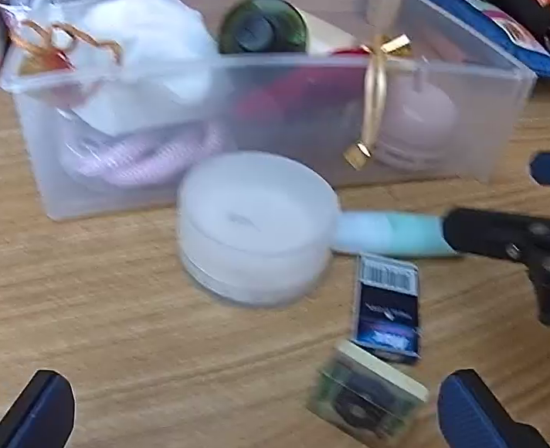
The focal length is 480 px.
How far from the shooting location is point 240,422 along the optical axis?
14.8 centimetres

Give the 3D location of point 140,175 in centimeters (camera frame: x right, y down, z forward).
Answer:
(-5.9, -2.2, 20.2)

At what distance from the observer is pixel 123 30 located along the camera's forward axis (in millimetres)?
187

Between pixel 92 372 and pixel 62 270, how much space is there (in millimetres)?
52

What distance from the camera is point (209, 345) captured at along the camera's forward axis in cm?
16.9

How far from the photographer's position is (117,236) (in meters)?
0.202

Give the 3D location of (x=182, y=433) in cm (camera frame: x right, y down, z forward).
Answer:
(-3.0, 6.8, 14.1)

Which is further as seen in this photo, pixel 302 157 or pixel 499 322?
pixel 302 157

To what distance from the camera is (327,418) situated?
0.499 feet

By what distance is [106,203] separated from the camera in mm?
207

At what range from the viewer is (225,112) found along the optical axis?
19.2 centimetres

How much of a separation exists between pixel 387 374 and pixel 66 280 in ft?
0.423

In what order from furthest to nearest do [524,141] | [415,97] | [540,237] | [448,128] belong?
[524,141]
[448,128]
[415,97]
[540,237]

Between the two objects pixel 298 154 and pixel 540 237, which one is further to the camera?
pixel 298 154

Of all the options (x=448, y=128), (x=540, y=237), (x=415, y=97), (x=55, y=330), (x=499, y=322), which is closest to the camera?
(x=540, y=237)

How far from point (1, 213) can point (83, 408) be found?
11.2 cm

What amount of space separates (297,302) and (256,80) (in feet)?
0.296

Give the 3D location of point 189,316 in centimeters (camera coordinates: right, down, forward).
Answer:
(-3.2, 3.5, 17.7)

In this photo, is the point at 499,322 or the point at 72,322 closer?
the point at 72,322

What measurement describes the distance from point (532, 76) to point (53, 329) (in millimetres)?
263

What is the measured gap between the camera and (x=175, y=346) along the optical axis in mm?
166

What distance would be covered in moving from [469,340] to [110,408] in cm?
14.4

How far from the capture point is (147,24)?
19.0 centimetres
